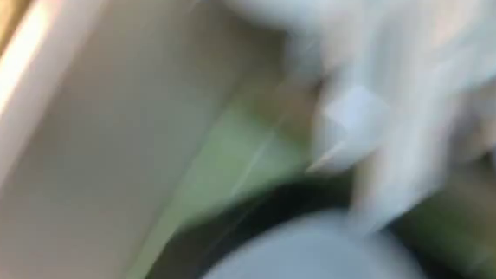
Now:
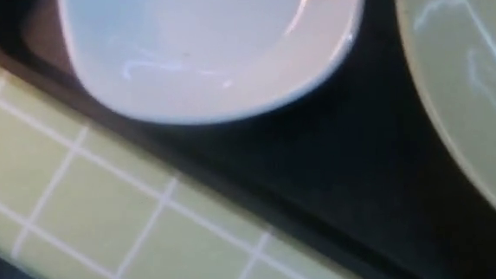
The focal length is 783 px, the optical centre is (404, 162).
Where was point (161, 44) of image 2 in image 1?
out of view
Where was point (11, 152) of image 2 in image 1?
out of view
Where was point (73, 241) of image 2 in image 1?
out of view
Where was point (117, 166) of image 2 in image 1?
out of view
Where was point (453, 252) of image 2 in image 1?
out of view
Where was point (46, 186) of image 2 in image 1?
out of view
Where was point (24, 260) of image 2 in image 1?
out of view
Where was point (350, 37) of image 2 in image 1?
out of view
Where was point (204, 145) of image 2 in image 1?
out of view
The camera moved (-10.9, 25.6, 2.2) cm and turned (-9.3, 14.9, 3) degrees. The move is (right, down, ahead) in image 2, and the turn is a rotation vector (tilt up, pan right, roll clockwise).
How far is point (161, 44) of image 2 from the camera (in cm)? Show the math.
Same point in image 1: out of view, so can't triangulate
Depth by eye ≈ 33.9 cm
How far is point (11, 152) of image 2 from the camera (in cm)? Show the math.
Same point in image 1: out of view, so can't triangulate
Depth by eye ≈ 35.8 cm
